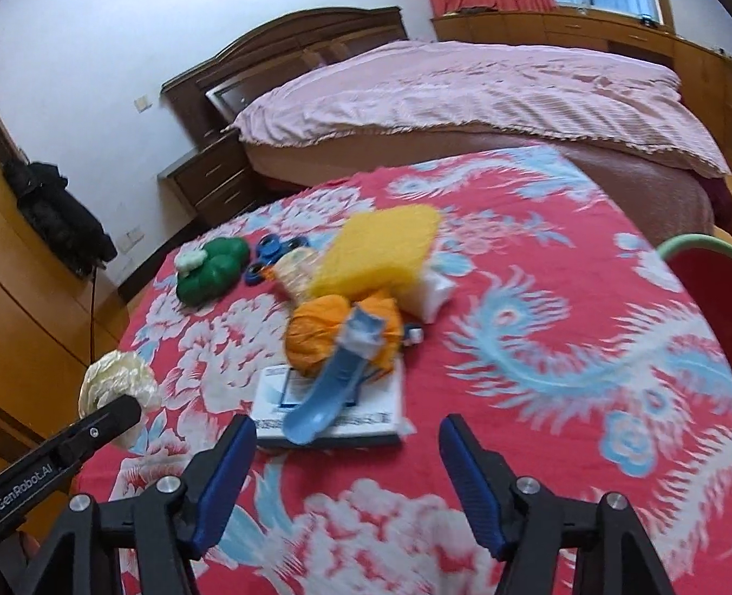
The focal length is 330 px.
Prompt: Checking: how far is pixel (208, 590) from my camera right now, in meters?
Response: 0.119

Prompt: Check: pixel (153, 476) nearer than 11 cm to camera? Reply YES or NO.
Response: NO

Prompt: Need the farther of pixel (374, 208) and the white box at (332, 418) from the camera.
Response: pixel (374, 208)

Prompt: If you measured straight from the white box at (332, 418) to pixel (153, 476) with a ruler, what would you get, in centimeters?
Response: 16.5

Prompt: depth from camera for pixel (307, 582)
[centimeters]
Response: 11.8

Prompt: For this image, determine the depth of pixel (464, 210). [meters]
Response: 0.290

